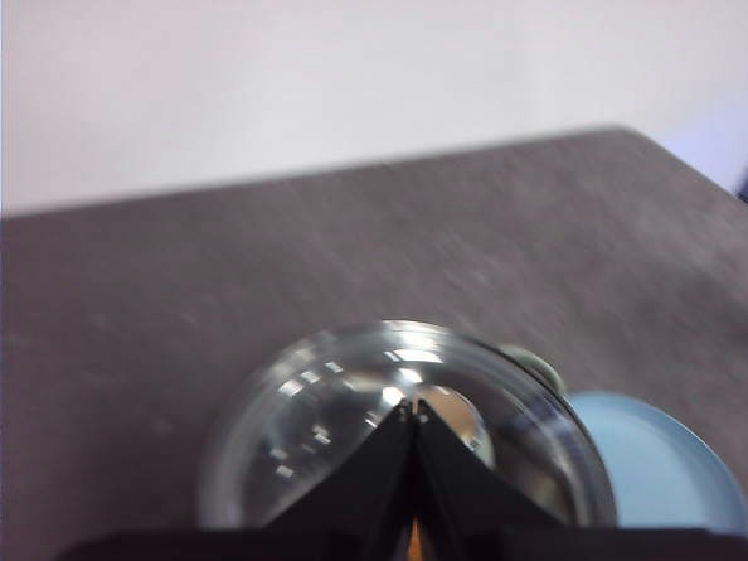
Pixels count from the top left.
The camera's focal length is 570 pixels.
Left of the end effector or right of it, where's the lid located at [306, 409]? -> It's left for the lid located at [306, 409].
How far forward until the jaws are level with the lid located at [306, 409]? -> It's 21.5 cm.
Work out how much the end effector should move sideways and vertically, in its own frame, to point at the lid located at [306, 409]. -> Move 7.0 cm left and 12.6 cm down.
